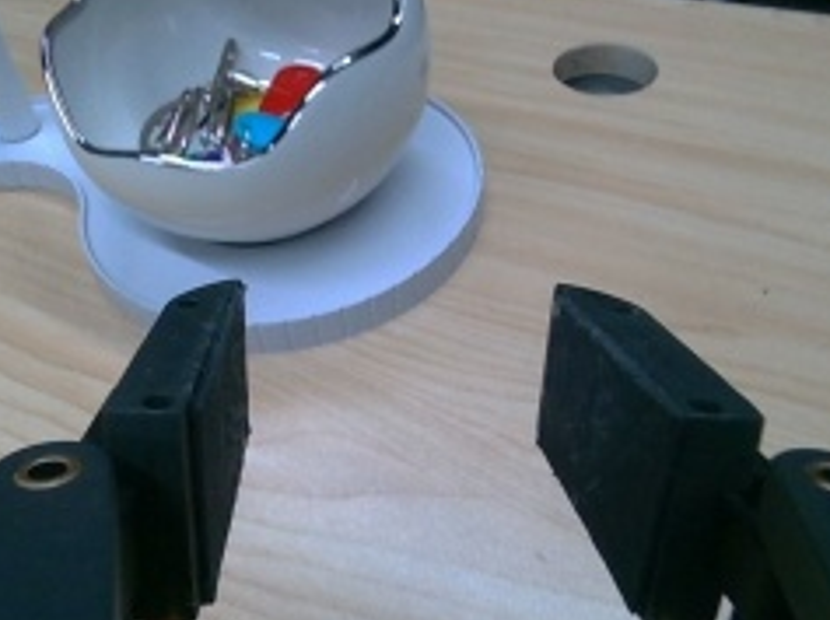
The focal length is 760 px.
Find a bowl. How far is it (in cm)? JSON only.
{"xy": [236, 43], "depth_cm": 33.0}
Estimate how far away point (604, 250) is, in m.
0.29
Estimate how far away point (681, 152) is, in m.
0.32
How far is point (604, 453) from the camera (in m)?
0.09
